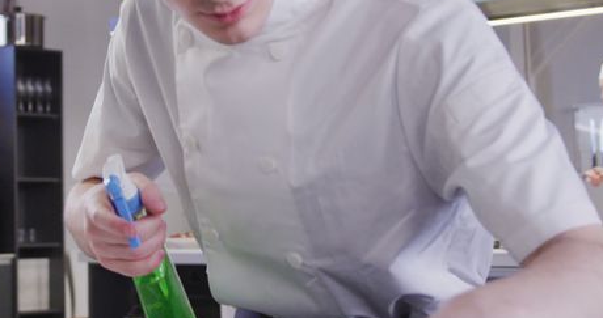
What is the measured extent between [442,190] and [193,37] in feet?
1.17

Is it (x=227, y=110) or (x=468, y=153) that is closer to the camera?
(x=468, y=153)

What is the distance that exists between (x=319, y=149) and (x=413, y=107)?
0.44 ft

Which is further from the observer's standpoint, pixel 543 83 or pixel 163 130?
pixel 543 83

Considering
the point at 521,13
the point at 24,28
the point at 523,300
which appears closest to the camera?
the point at 523,300

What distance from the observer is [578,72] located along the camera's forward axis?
654 cm

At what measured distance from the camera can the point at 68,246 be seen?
8.00 meters

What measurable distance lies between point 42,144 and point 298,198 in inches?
241

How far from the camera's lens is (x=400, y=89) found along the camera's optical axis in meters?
1.28

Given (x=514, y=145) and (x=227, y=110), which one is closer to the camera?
(x=514, y=145)

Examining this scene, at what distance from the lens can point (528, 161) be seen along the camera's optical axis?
1.09m

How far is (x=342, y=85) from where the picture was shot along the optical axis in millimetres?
1340

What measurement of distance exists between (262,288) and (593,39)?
541cm

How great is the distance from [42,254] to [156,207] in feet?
20.5

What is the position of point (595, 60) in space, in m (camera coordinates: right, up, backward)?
(1.57, 0.53, -6.53)

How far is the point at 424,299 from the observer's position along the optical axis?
1.38m

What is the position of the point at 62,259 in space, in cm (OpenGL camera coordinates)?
(-147, -63, -723)

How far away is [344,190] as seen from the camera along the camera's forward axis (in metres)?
1.34

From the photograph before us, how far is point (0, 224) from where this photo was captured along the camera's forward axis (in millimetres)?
6966

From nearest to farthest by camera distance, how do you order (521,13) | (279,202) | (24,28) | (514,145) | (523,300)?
(523,300)
(514,145)
(279,202)
(521,13)
(24,28)

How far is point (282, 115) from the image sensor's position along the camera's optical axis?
1361 millimetres

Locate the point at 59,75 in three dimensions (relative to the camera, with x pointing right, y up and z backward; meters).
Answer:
(-1.50, 0.52, -7.22)

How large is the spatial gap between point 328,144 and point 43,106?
603 cm
